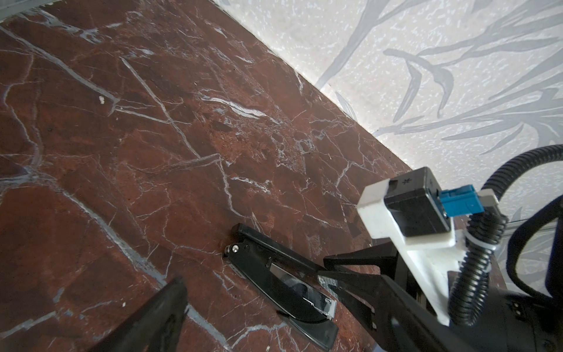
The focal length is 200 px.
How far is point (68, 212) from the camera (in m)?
0.16
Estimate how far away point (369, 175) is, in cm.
41.9
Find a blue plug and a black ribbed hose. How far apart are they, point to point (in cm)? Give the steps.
Blue plug: at (456, 204), depth ≈ 11.3 cm
Black ribbed hose: at (469, 289), depth ≈ 11.8 cm
Difference in the image plane ≈ 5.0 cm
Depth difference = 11.8 − 11.3 = 0.5 cm
Distance = √(difference in the image plane² + depth difference²) = √(5.0² + 0.5²) = 5.0 cm
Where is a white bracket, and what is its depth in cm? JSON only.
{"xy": [374, 210], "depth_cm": 12.7}
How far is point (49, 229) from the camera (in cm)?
14.7
